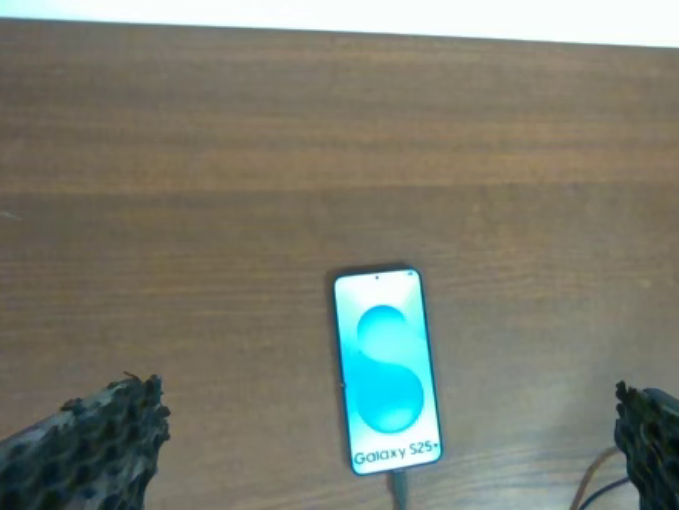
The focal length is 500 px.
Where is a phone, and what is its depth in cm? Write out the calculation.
Location: (381, 318)
Endpoints: (374, 271), (398, 467)
Size in pixels = sqrt((398 - 374)^2 + (467 - 271)^2) = 197 px
Physical size: about 15.7 cm
Depth = focal length * physical size / size in pixels = 500 * 15.7 / 197 = 39.8 cm
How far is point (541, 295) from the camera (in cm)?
45.6
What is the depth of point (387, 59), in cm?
46.6
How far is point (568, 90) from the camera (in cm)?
50.1
